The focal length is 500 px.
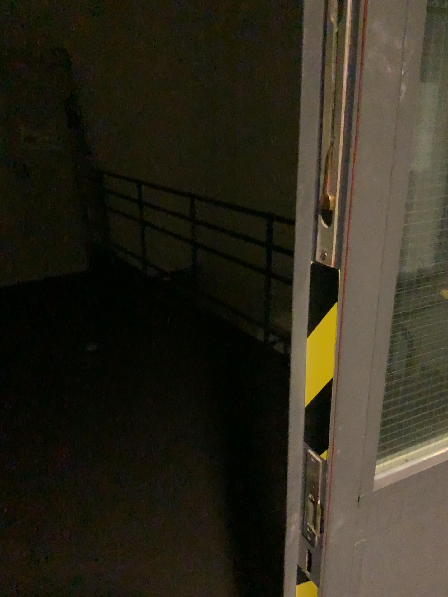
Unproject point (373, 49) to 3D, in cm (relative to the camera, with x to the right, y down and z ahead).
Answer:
(13, -21, 43)

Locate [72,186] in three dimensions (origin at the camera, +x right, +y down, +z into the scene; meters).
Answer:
(-1.41, -0.98, 4.63)

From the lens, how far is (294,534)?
66 centimetres

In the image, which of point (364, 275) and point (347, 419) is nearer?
point (364, 275)

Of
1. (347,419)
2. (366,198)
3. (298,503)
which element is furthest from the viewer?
(298,503)

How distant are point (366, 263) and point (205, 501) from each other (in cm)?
173

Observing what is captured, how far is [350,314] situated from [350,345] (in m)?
0.03

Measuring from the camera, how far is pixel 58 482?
82.8 inches

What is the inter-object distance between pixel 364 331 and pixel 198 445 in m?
1.94

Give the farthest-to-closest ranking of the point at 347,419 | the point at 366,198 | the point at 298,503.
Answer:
the point at 298,503 > the point at 347,419 > the point at 366,198

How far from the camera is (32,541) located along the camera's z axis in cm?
183

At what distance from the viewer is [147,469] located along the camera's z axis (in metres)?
2.18

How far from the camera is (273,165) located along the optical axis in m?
4.68

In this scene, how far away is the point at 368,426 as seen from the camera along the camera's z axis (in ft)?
1.89

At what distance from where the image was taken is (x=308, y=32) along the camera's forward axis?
0.53 m

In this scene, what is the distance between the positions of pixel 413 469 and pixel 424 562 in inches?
8.2

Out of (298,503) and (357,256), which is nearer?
(357,256)

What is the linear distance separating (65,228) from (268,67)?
2.37 meters

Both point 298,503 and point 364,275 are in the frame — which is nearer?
point 364,275

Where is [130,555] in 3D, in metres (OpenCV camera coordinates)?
(-0.33, 0.93, 1.76)

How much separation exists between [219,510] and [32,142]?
364cm

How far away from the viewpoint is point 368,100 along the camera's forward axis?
0.45 metres

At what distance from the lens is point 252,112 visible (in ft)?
15.6
